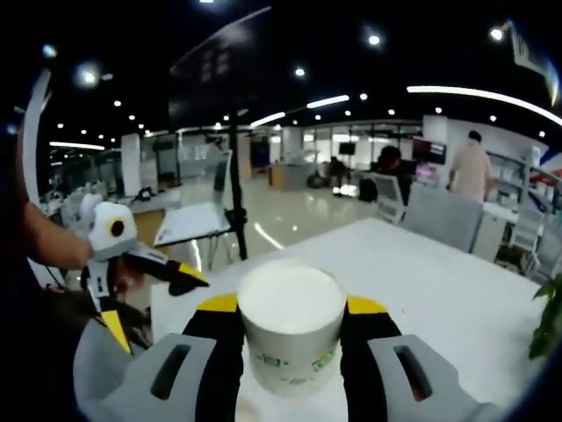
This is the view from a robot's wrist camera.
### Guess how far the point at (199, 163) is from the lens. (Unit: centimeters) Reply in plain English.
I'd estimate 605.0cm.

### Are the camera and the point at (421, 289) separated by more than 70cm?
No

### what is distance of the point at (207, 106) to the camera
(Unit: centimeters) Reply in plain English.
49.7cm, roughly.

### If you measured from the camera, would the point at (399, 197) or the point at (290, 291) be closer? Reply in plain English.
The point at (290, 291), by the look of it.

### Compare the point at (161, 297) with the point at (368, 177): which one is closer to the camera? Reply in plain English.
It looks like the point at (161, 297) is nearer.

